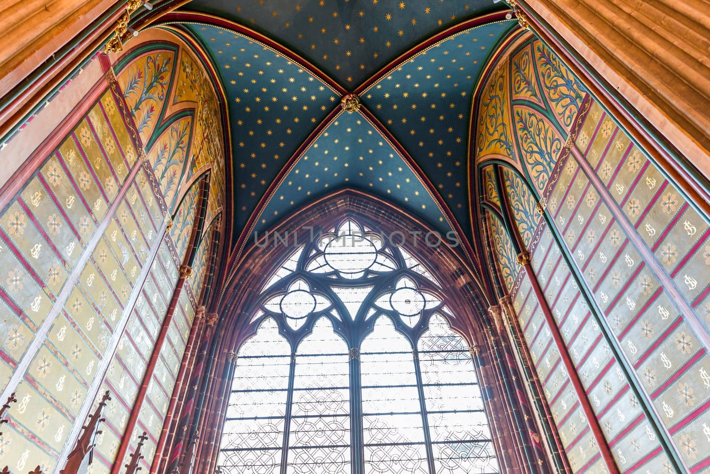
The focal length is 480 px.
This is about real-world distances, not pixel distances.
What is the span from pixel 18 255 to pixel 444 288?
33.6ft

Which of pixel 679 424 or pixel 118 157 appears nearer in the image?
pixel 679 424

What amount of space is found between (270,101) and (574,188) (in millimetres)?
7744

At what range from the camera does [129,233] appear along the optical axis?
773cm

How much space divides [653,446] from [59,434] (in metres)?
7.45

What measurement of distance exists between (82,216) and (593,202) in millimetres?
7510

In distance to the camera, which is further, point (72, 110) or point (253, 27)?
point (253, 27)

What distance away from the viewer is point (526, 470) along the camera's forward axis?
30.6 feet

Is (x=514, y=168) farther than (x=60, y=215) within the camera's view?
Yes

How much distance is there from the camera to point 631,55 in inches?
166

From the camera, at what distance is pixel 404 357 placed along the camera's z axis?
12125 millimetres

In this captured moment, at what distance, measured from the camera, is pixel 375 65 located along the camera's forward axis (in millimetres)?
11961

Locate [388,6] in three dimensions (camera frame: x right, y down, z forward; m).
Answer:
(0.77, -5.24, 10.95)

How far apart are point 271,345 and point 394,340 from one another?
317cm

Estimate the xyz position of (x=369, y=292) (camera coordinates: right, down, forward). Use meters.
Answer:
(0.41, 1.57, 13.61)

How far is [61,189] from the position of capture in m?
5.93

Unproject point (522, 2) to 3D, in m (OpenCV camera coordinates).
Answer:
(2.19, -3.08, 6.30)

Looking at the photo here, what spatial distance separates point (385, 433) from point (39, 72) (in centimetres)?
934

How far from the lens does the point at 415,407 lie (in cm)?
1109

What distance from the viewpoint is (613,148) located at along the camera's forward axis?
23.0 feet

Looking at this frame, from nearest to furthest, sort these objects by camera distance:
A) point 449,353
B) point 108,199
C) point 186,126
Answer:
point 108,199 → point 186,126 → point 449,353

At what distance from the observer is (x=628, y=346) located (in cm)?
675

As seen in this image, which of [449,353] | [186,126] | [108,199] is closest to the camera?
[108,199]
